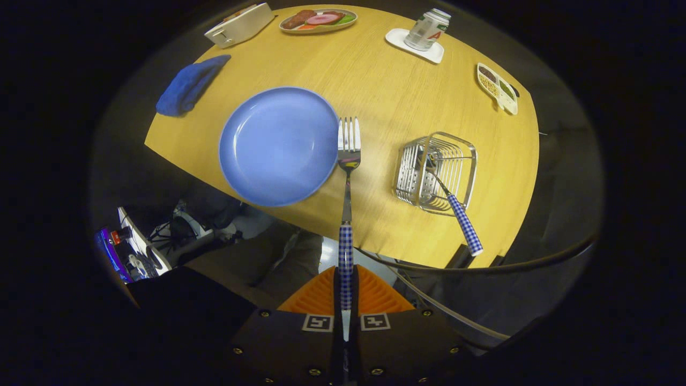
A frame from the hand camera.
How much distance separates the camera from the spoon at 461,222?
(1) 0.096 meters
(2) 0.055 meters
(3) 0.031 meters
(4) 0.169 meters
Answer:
4
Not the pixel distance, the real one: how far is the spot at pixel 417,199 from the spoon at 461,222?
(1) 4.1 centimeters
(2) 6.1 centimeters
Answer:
2
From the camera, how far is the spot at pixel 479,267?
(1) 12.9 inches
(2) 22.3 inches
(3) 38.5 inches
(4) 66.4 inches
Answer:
1
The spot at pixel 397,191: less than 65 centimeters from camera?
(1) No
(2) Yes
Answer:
2
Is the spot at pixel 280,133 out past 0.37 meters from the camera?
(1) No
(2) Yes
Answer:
1
